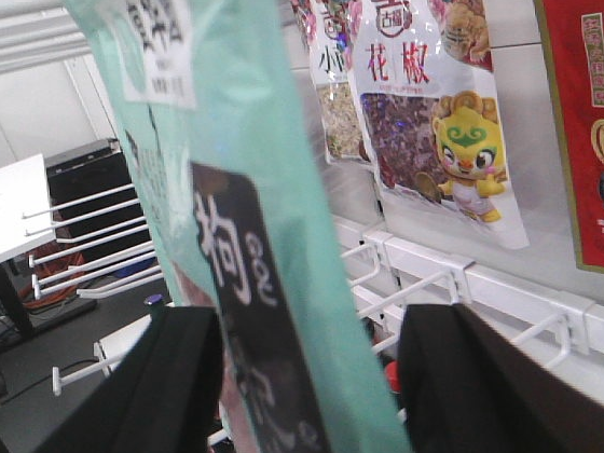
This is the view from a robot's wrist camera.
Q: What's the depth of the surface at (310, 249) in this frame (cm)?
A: 8.6 centimeters
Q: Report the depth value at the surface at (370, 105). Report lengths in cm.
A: 35.3 centimeters
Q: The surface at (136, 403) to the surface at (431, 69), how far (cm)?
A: 24.2 centimeters
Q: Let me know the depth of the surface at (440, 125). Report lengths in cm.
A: 28.9 centimeters
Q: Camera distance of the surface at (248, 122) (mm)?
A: 86 millimeters
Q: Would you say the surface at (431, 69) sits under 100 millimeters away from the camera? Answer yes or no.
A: no
